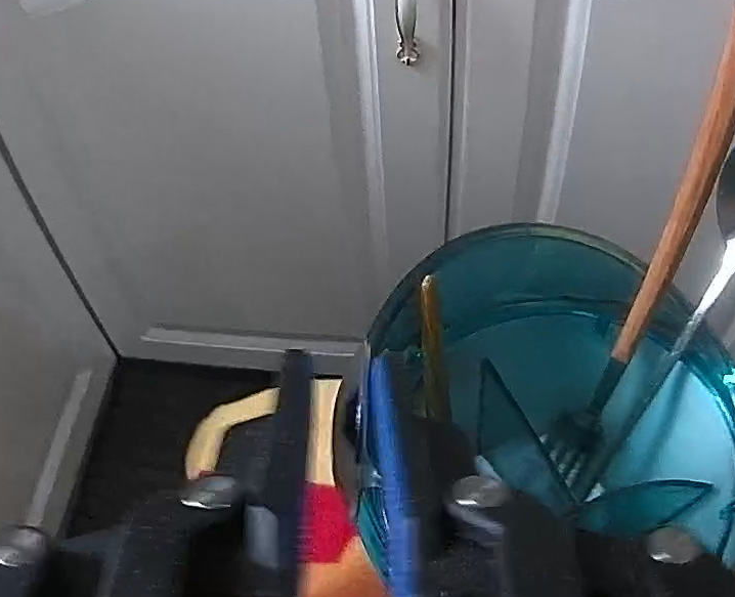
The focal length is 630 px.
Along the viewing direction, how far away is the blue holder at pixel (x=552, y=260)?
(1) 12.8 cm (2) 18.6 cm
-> 2
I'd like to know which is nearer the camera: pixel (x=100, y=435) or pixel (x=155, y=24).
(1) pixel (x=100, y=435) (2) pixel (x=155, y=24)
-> 2
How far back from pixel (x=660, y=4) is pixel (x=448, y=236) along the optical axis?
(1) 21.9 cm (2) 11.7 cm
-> 1
